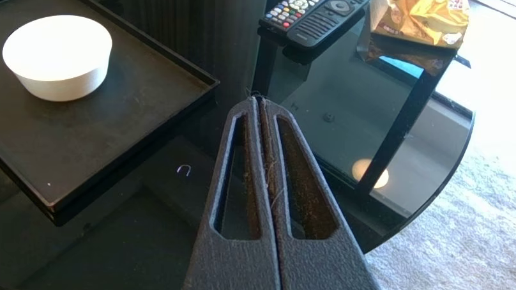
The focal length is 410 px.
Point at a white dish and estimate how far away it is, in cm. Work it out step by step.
Location: (56, 52)
Edge pixels: (3, 58), (108, 58)
Apparent size = 108 - 3 = 105 px
Real size ≈ 11.4 cm
Depth = focal length × real size / apparent size = 410 × 11.4 / 105 = 44.5 cm
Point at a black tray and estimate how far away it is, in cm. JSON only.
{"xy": [56, 143], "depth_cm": 44.6}
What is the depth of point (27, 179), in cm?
40.8
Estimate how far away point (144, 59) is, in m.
0.541
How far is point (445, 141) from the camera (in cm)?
50.3
